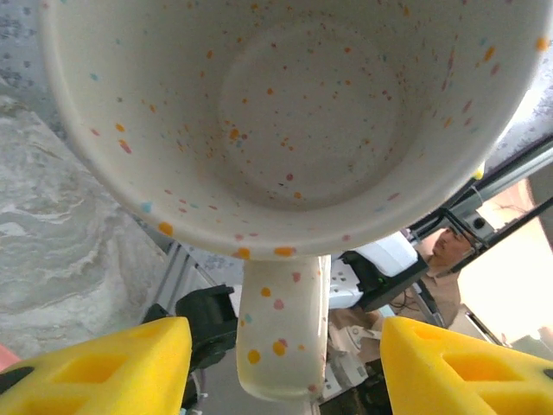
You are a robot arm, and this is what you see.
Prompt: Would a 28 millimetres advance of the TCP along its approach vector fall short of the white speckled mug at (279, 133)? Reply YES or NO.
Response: YES

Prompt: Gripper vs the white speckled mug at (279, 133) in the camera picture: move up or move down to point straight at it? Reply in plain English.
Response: In the camera picture, the jaws need to travel toward the white speckled mug at (279, 133) by going up.

